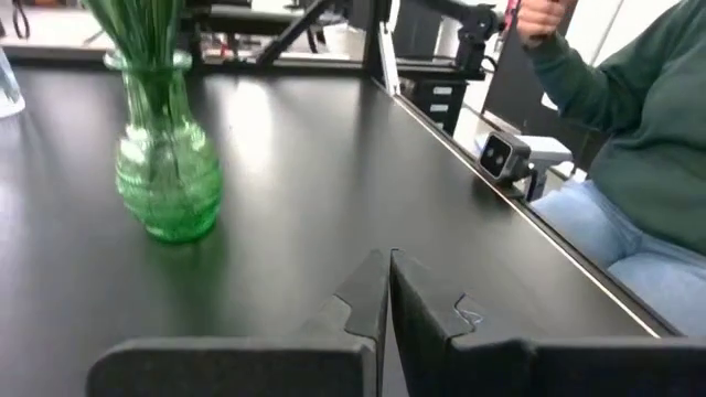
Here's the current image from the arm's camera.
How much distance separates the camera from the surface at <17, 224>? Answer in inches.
11.0 inches
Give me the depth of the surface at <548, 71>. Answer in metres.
0.670 metres
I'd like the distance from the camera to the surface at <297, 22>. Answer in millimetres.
659 millimetres
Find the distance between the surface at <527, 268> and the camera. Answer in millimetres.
305 millimetres
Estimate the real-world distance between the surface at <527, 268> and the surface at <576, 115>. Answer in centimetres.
56.8 centimetres
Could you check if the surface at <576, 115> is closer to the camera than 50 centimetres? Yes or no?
No
